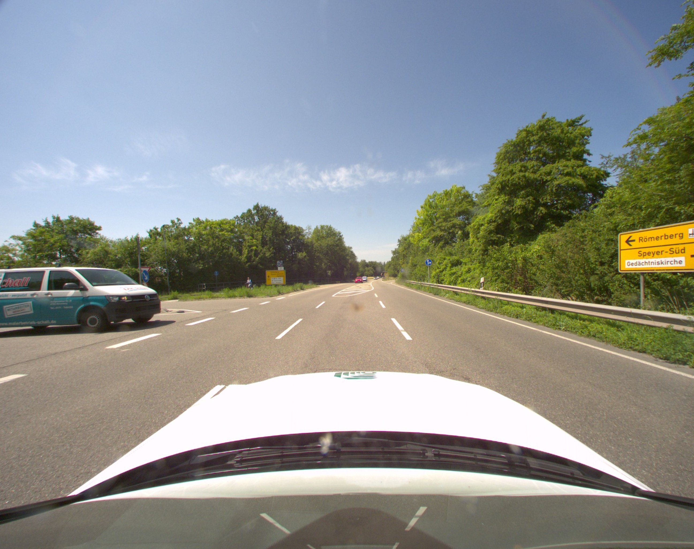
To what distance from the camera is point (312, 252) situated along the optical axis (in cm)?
6493

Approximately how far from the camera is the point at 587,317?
667 cm

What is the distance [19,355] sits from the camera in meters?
5.16

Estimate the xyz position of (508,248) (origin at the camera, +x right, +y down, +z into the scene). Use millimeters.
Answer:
(8570, -1299, 14220)

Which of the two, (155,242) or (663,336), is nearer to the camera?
(663,336)

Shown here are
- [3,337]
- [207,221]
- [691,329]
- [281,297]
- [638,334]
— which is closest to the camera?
[691,329]

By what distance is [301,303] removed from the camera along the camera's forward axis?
13.9m

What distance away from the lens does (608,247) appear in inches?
311

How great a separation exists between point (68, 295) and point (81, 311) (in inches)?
21.6

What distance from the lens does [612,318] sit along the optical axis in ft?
18.8

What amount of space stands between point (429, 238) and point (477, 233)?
1671 cm

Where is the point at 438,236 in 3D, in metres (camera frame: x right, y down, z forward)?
(11.79, -4.88, 35.44)

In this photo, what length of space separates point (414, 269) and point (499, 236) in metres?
20.3

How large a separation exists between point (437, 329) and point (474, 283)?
44.3ft

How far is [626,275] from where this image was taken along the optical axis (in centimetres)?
765

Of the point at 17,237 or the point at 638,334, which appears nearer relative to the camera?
the point at 638,334

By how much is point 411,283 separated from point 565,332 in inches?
949

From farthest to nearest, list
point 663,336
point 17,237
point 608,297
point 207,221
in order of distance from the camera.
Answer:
point 207,221, point 17,237, point 608,297, point 663,336

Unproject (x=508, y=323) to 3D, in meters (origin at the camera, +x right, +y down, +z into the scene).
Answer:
(4.63, 1.47, 7.66)

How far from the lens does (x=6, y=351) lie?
5561mm

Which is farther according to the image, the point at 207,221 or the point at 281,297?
the point at 207,221

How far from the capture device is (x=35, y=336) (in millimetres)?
7149

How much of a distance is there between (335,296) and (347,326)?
1093 centimetres
